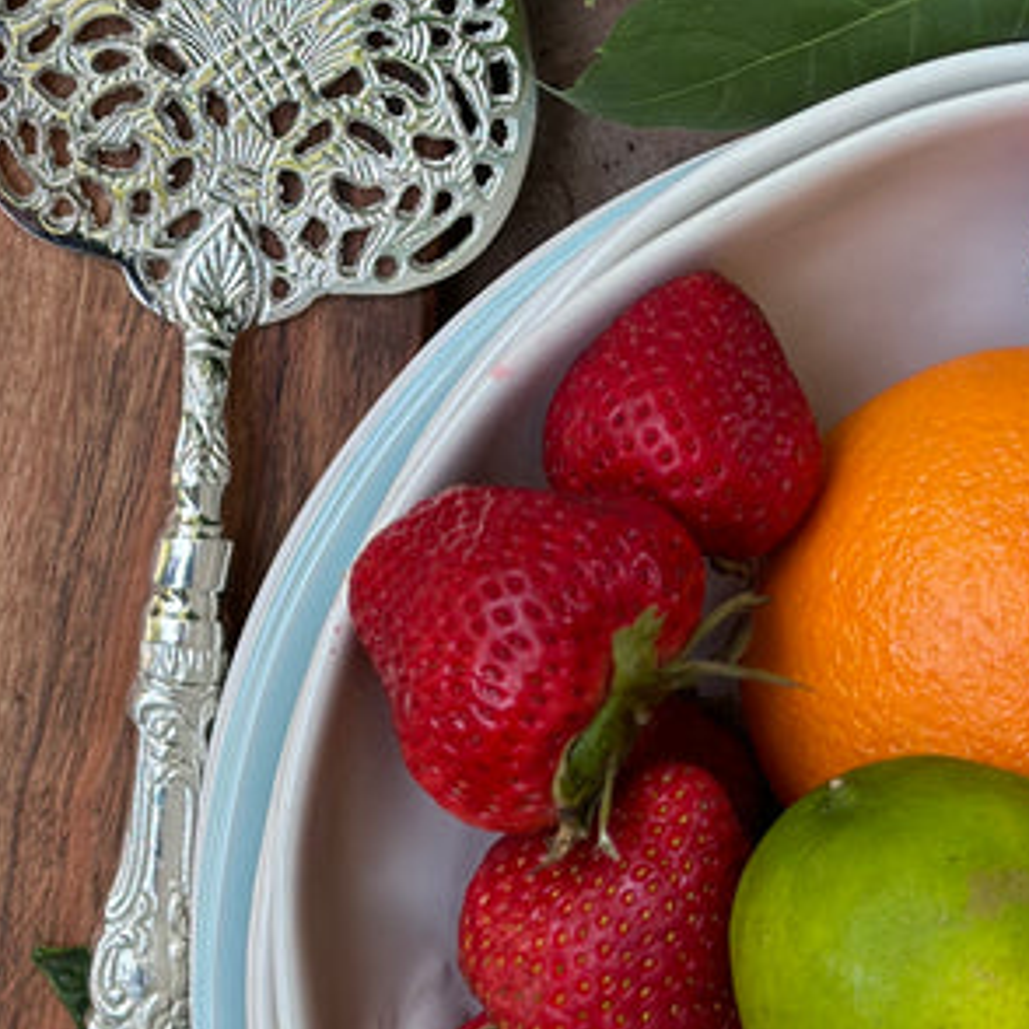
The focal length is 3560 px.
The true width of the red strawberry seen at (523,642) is 4 cm.
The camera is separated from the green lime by 37 cm.
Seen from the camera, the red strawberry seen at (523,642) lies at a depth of 40 cm.
